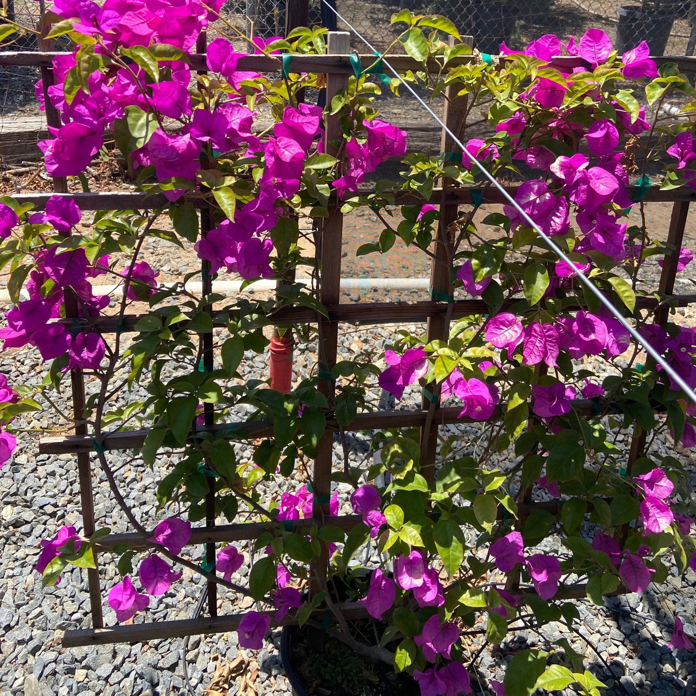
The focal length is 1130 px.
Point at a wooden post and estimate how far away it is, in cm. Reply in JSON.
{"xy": [76, 376], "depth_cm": 205.6}
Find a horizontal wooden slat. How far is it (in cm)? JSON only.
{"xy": [231, 622], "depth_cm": 227.8}
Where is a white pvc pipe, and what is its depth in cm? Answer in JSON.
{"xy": [271, 284], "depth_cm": 356.8}
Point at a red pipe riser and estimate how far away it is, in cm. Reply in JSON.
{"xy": [282, 362], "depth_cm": 286.3}
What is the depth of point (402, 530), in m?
1.973
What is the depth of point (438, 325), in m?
2.141
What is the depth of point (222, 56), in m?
1.866
